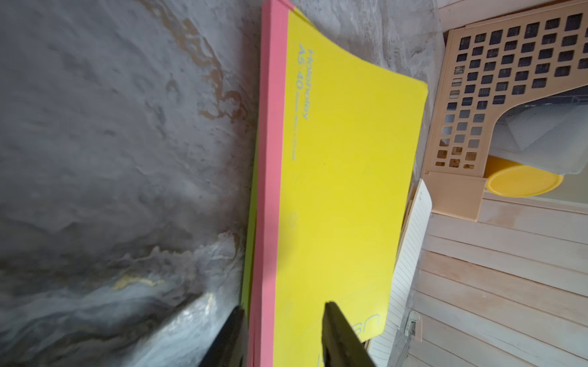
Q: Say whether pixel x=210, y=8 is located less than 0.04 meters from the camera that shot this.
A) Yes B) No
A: B
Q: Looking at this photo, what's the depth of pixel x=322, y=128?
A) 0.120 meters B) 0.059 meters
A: A
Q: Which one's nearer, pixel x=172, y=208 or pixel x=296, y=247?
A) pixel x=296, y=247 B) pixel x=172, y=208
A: B
